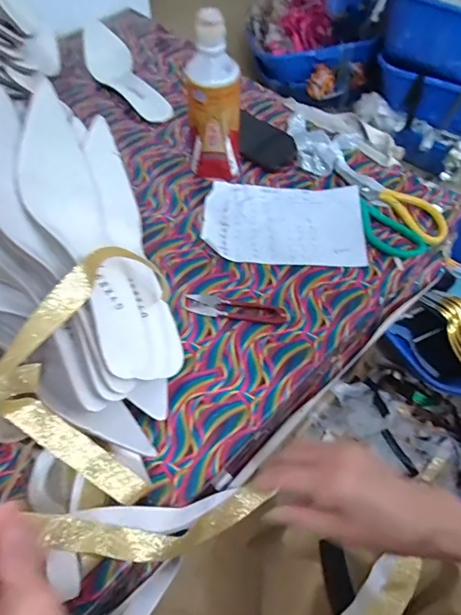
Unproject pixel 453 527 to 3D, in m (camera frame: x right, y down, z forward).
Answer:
(0.170, 0.167, 0.319)

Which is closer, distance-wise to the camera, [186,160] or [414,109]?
[186,160]

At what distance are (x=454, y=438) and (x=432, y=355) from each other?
0.23m

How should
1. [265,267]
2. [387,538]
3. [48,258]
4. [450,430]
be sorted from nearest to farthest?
1. [387,538]
2. [48,258]
3. [265,267]
4. [450,430]

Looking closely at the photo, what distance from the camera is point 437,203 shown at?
589mm

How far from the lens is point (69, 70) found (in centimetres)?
75.4

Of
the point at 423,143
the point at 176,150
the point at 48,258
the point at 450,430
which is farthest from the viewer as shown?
the point at 423,143

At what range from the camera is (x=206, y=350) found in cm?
46.2

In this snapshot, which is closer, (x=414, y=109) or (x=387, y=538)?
(x=387, y=538)

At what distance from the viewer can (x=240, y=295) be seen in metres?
0.50

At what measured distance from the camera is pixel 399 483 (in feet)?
1.10

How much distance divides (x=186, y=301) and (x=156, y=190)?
19.5 cm

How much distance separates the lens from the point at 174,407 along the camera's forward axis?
42.7cm

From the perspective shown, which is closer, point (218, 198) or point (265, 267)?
point (265, 267)

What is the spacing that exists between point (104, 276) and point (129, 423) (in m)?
0.13

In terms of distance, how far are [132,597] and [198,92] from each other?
1.786 feet

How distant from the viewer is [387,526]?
1.021ft

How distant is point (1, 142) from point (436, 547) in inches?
17.72

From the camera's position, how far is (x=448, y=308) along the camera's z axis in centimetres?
115.8

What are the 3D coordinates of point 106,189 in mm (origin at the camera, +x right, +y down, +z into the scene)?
(-125, -120, 424)

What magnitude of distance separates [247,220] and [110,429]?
32.7 centimetres

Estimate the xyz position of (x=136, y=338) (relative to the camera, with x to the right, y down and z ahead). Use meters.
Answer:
(-0.086, 0.028, 0.382)

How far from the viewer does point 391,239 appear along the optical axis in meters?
0.55
